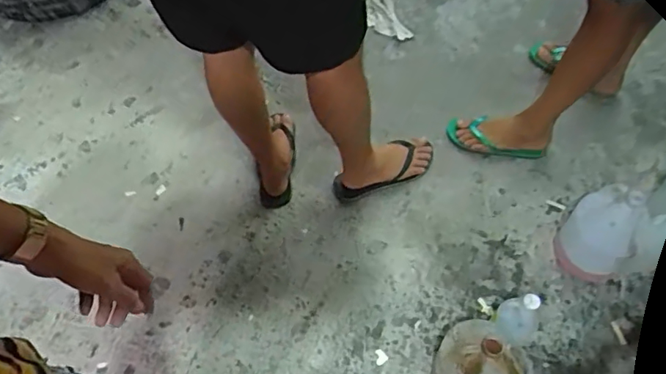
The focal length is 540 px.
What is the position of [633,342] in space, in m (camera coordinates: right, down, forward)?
(0.639, 0.332, 1.143)

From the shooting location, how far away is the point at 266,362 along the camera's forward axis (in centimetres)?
119.7

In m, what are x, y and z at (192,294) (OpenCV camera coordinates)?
(-0.333, 0.255, 1.273)

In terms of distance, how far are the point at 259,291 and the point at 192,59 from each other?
0.72 m

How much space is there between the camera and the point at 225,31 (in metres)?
0.90

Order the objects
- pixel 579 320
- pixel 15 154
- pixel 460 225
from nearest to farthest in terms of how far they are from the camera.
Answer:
1. pixel 579 320
2. pixel 460 225
3. pixel 15 154

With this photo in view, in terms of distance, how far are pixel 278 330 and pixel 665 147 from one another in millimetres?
1035

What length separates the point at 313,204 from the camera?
138.4cm

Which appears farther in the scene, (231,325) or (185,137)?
(185,137)

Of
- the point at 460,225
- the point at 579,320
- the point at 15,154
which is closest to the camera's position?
the point at 579,320

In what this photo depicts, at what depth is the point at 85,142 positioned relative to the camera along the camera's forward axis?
1.52 meters

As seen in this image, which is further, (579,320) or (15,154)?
(15,154)

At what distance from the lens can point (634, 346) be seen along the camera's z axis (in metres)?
1.14

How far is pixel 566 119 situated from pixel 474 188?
34.3 centimetres

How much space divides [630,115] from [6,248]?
1.44 m

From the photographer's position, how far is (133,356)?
4.008 ft

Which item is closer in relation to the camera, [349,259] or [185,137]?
[349,259]

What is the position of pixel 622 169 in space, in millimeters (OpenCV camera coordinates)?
(733, -46, 1360)

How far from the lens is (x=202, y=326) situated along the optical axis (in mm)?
1230

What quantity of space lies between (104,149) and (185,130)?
0.24 meters

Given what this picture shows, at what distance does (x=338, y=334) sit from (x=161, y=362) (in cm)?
40.5

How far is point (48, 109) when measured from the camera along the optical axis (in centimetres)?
156.7

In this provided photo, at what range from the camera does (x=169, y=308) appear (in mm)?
1272
